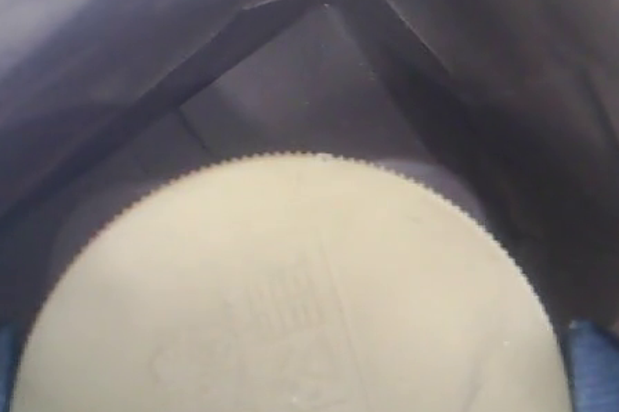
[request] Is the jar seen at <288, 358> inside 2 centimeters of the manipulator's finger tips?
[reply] no
